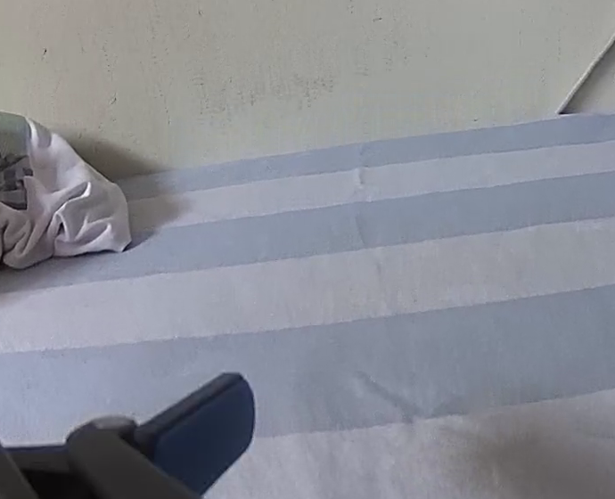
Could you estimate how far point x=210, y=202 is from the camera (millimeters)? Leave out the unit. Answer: 413
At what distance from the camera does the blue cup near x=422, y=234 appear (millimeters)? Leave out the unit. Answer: Not in view.
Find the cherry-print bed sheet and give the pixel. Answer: No cherry-print bed sheet visible.
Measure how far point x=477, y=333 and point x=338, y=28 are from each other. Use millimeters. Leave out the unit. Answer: 283
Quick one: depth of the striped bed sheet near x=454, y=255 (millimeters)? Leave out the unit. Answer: 295
